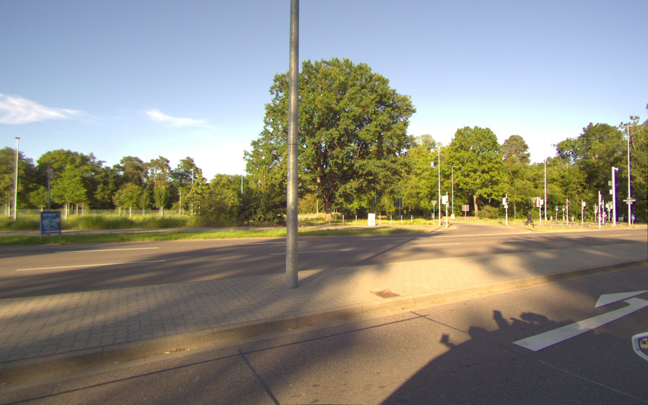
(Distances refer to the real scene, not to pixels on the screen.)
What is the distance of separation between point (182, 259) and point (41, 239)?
28.5 ft

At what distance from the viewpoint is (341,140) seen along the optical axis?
40.3 metres

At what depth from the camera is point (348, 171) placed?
48.1 metres

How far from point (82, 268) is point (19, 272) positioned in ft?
3.41

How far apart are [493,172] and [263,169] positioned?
63.2 metres

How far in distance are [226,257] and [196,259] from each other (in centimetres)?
77

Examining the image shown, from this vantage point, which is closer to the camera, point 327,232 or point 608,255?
point 608,255

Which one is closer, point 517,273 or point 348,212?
point 517,273

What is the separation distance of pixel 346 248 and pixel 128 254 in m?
6.59

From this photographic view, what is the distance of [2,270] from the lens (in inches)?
276

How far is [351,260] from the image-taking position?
8.75 metres

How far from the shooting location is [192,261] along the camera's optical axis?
8385mm

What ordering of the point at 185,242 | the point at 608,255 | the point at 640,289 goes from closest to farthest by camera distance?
the point at 640,289 → the point at 608,255 → the point at 185,242

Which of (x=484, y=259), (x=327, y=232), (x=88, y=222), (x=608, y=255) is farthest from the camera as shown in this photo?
(x=88, y=222)

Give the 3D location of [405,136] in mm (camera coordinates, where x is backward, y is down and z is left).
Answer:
(-41942, -8244, -9996)

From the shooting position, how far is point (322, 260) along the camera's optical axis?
8.74 meters

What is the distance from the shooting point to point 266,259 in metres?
8.80

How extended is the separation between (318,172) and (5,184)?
4232 centimetres

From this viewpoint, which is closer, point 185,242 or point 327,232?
point 185,242

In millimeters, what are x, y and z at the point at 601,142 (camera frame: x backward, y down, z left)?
(-68690, -12386, -56957)

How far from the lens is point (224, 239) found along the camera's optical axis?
14714mm

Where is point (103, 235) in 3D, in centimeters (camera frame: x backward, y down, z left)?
(-1459, 127, 980)

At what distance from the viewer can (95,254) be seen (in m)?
9.38
